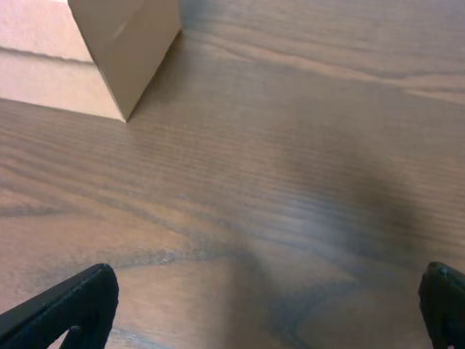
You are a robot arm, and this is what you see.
Q: How close are the fingertips to the box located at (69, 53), distance-wise?
A: ~190 millimetres.
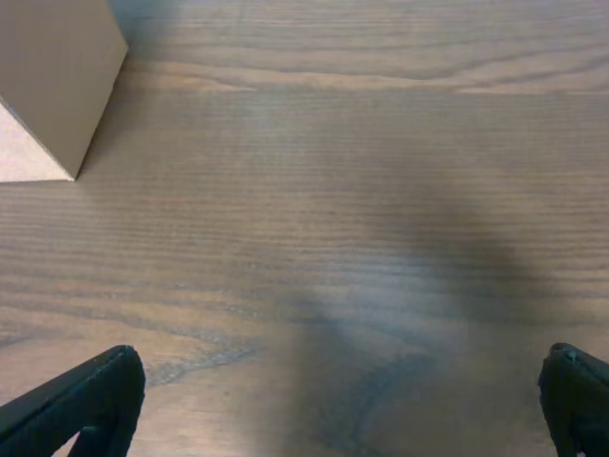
Q: How close are the fingertips to the box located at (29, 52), distance-wise?
A: ~235 millimetres.
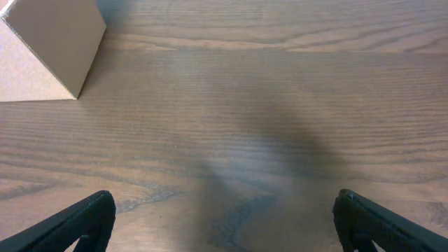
Q: How close are the fingertips to the box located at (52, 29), distance-wise?
A: ~236 millimetres.
